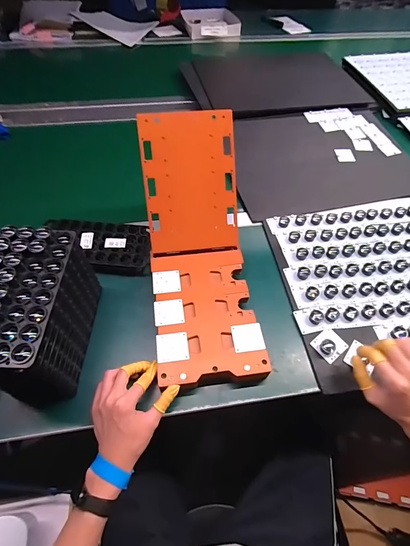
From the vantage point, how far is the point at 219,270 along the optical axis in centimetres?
55.5

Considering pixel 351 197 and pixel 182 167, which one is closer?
pixel 182 167

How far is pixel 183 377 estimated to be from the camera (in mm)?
447

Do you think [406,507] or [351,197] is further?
[406,507]

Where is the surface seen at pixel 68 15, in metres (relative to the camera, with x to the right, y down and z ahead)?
(-0.477, -0.900, 1.069)

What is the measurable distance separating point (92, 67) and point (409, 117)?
1.082 meters

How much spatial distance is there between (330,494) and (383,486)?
1.129 ft

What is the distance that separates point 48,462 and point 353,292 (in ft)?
2.616

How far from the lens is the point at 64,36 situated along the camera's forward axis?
3.524 ft

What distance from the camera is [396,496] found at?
0.788m

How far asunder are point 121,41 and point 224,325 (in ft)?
3.681

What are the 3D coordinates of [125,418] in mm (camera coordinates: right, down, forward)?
(-105, 193, 405)

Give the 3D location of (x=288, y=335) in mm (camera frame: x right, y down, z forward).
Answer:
(143, 107, 522)

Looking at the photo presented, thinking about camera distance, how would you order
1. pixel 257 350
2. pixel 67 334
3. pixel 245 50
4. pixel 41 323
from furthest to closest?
pixel 245 50, pixel 257 350, pixel 67 334, pixel 41 323

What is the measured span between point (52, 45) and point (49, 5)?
0.436 ft

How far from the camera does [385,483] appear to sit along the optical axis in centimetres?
80.6

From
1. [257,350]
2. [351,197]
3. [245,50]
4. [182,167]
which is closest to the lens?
[257,350]

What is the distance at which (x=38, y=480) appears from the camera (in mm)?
723

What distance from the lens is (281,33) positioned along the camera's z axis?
1.183 meters

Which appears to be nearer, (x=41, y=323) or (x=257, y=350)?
(x=41, y=323)

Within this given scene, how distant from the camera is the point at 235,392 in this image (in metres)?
0.478

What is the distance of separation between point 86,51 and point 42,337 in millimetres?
1179

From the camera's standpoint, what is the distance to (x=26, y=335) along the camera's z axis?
35.8cm
